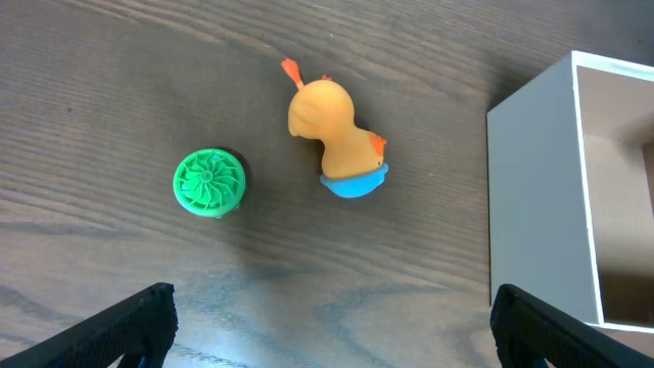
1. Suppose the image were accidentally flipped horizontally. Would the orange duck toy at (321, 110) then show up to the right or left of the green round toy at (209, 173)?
left
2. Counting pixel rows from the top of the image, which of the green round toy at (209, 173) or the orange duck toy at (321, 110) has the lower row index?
the orange duck toy
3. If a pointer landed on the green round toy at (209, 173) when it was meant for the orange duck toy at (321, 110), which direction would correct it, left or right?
right
